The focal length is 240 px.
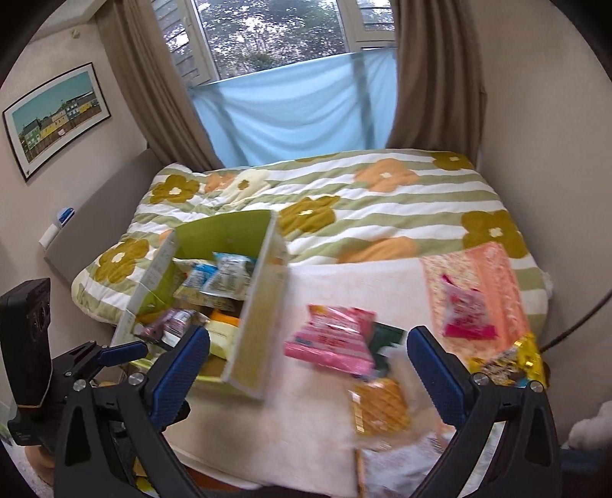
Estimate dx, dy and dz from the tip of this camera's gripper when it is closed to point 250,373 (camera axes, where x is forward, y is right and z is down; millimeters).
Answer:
(143, -73, 107)

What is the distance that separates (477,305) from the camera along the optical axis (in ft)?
0.910

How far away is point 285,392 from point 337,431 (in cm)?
9.6

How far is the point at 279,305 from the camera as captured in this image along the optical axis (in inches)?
15.67

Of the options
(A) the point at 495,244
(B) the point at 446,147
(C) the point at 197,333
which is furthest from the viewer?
(B) the point at 446,147

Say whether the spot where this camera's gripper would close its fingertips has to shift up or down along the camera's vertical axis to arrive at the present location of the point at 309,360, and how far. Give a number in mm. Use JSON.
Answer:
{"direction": "down", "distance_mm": 93}

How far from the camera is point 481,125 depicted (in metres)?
0.857

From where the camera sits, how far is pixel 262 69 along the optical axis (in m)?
1.077

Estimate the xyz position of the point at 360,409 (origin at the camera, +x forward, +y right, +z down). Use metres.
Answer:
(0.248, 0.067, 0.185)

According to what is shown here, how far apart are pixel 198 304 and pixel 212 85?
149.3cm

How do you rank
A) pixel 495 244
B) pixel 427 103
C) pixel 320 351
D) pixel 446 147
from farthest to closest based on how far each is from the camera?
pixel 446 147, pixel 427 103, pixel 495 244, pixel 320 351

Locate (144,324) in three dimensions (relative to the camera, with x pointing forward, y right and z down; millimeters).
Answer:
(354, -304, 117)

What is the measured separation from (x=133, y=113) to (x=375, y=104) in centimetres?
161.5

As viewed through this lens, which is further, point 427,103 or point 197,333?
point 427,103

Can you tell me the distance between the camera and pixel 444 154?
3.306ft

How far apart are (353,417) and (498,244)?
1.350 feet

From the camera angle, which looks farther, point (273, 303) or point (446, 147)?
point (446, 147)

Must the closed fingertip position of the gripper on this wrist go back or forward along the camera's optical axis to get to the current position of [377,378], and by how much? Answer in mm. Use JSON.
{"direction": "forward", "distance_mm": 151}

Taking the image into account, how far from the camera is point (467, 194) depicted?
76.0 cm

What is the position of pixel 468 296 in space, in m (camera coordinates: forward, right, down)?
(0.286, 0.239, 0.051)

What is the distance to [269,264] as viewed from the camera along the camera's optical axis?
362mm

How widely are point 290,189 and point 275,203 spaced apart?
115 millimetres

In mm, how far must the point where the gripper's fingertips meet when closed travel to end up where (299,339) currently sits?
187

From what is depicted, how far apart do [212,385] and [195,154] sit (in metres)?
1.558

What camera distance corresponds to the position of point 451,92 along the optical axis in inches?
33.72

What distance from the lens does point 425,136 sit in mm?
1117

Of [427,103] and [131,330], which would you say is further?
[427,103]
